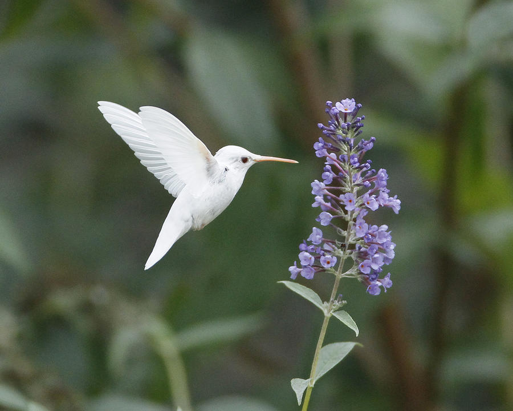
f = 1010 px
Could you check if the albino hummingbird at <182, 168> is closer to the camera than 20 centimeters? No.
